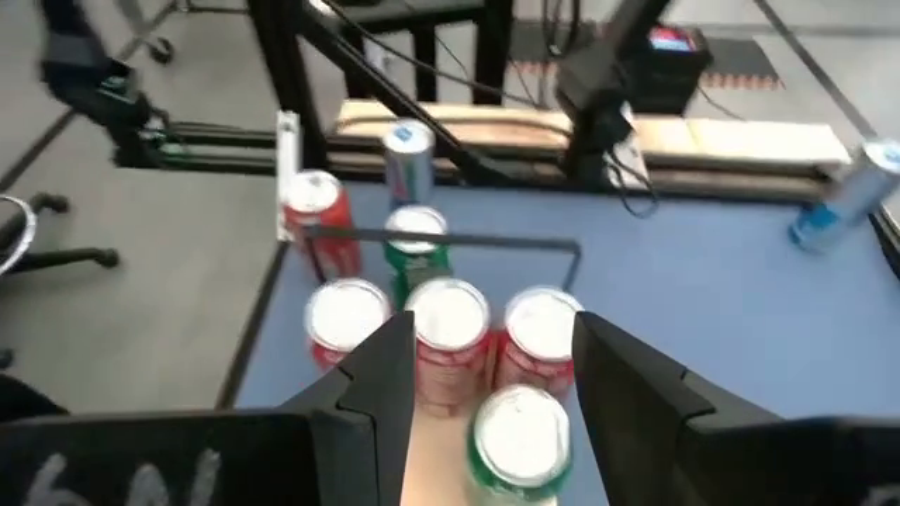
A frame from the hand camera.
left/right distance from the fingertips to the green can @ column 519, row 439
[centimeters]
2.4cm right.
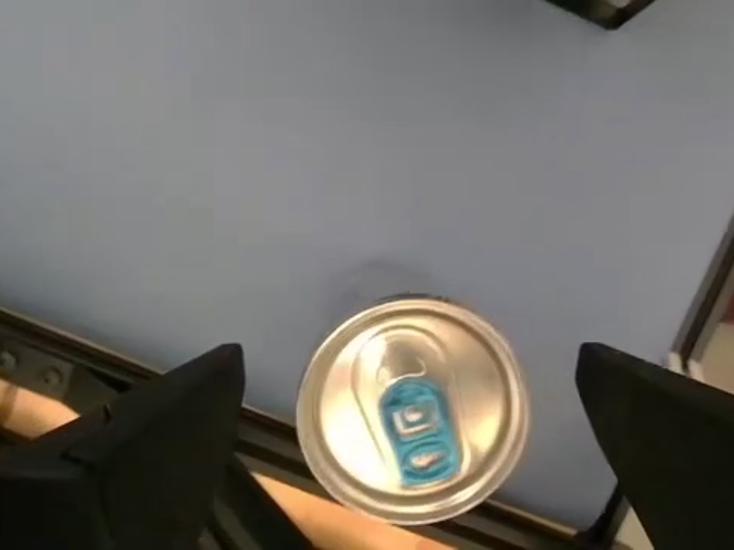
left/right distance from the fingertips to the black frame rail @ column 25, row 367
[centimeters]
16.2cm left.
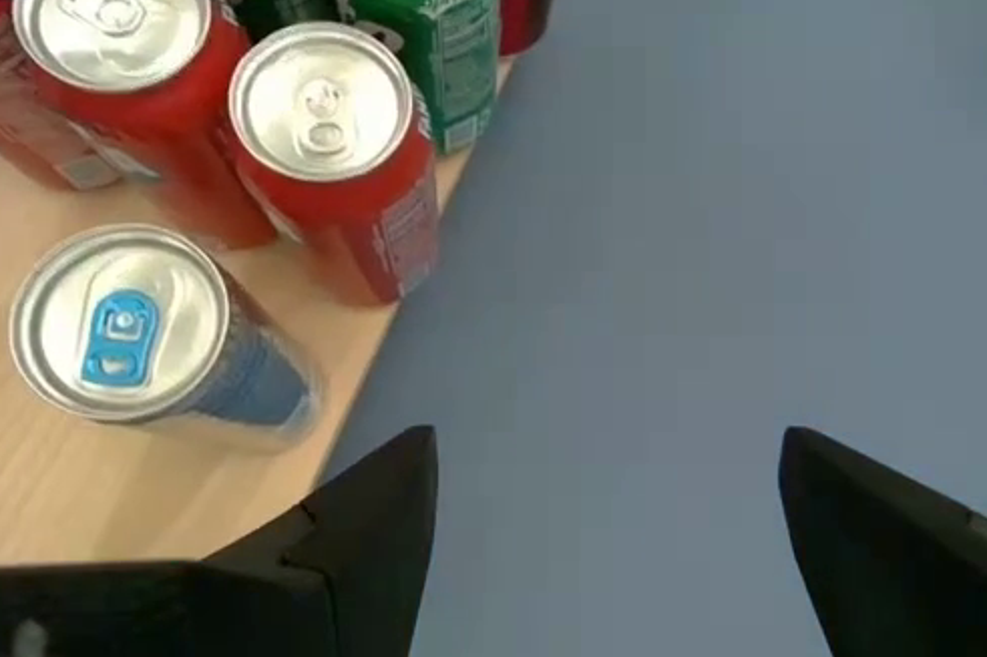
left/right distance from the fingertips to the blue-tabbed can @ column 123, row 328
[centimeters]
11.9cm left.
